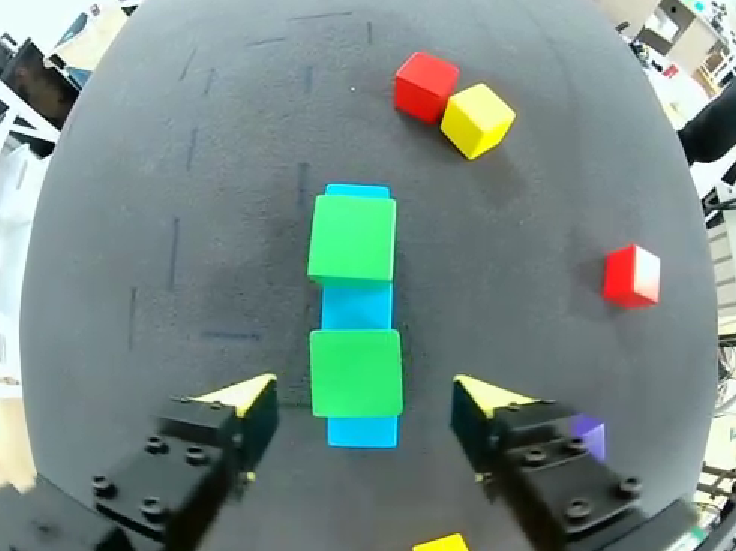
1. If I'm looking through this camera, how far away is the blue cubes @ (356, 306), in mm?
135 mm
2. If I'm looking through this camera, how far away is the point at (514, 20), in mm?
213 mm
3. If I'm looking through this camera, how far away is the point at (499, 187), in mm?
177 mm
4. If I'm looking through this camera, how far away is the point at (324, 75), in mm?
194 mm
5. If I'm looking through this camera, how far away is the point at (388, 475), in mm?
147 mm
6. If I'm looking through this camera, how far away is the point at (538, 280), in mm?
166 mm
